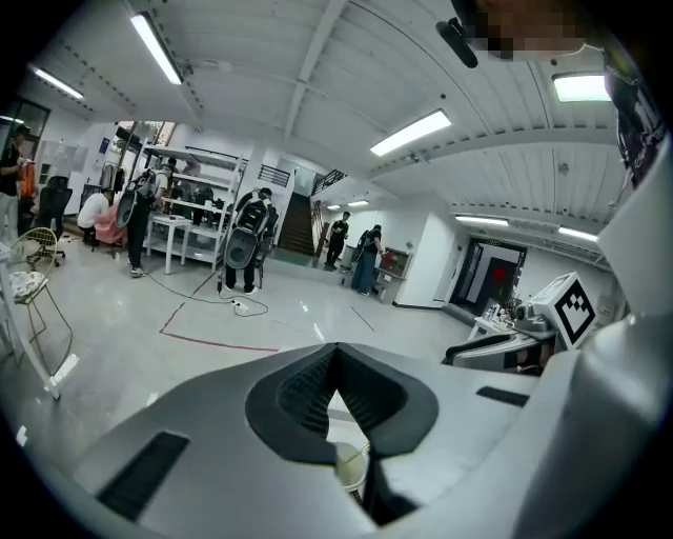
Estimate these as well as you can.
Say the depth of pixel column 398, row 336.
2.18 m
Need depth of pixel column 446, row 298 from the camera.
4.50 m
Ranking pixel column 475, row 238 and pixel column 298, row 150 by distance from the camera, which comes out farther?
Pixel column 475, row 238
